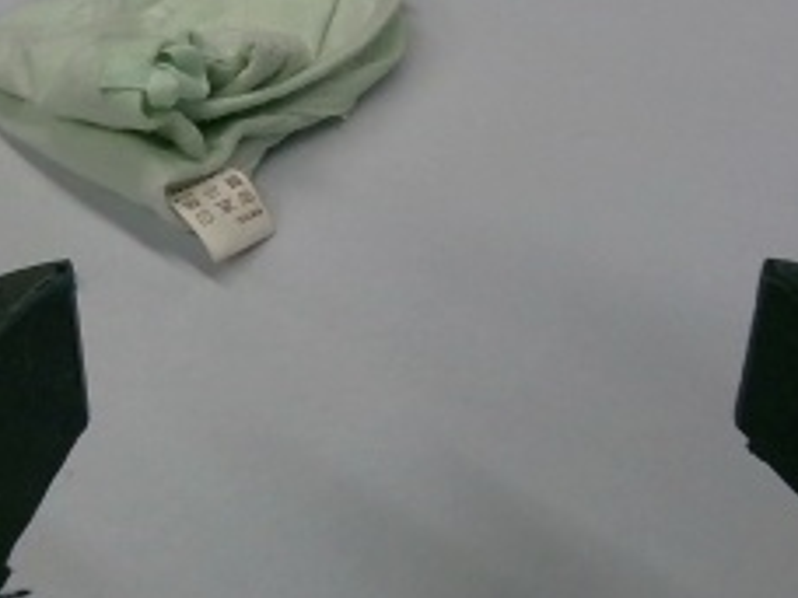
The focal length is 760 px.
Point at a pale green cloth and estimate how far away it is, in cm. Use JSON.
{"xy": [218, 40], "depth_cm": 19.8}
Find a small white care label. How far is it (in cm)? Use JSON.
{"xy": [218, 204], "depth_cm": 18.0}
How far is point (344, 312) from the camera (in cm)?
16.6
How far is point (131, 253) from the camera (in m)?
0.180
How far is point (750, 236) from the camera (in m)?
0.177
